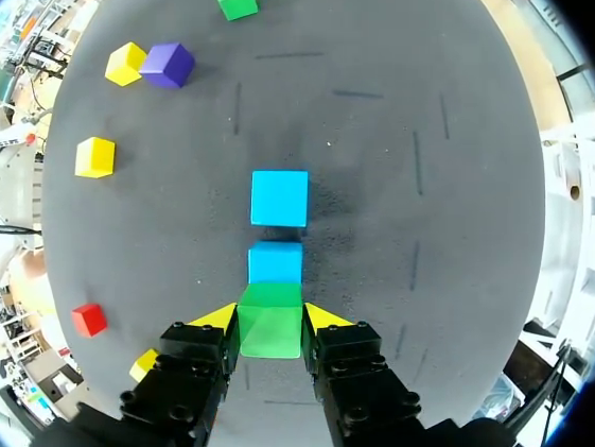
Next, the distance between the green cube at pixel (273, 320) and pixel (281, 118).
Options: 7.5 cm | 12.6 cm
12.6 cm
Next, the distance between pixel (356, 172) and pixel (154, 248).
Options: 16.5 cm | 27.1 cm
16.5 cm
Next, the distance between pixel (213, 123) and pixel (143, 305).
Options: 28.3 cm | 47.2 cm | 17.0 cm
17.0 cm
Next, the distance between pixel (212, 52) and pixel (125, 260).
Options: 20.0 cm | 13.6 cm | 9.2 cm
20.0 cm
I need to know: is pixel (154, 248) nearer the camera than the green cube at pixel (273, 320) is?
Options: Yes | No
No
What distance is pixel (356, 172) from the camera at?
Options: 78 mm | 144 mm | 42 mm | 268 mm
144 mm
